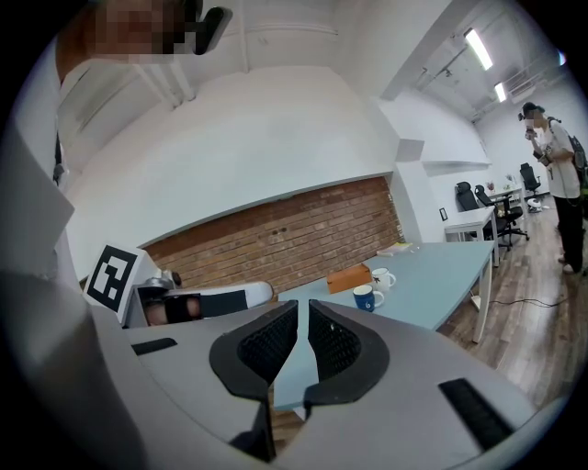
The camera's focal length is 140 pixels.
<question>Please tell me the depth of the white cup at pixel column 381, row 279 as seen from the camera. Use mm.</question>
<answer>519 millimetres</answer>
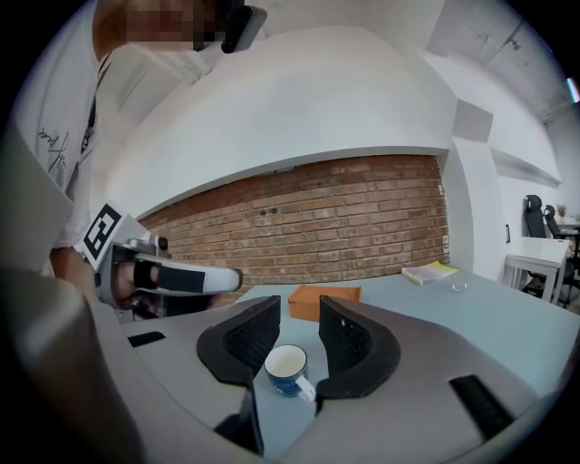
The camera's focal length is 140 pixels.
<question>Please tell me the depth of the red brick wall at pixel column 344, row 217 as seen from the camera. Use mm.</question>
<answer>689 millimetres</answer>
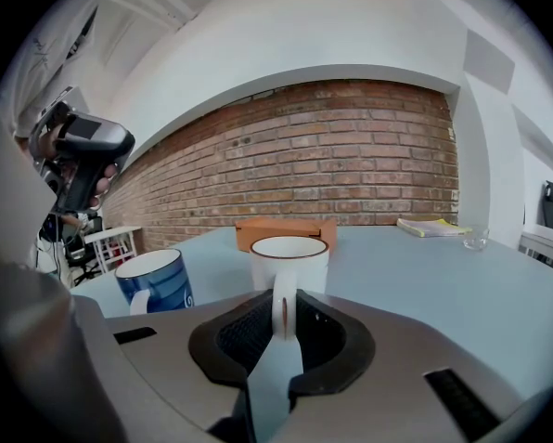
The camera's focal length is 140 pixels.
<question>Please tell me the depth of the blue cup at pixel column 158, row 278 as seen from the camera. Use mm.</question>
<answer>102 millimetres</answer>
